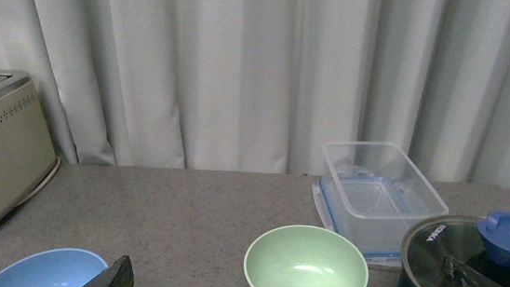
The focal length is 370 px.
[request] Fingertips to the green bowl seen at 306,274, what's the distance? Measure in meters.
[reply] About 0.365 m.
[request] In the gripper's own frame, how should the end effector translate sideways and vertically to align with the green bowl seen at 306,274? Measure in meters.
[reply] 0.062 m to the right / 0.252 m down.
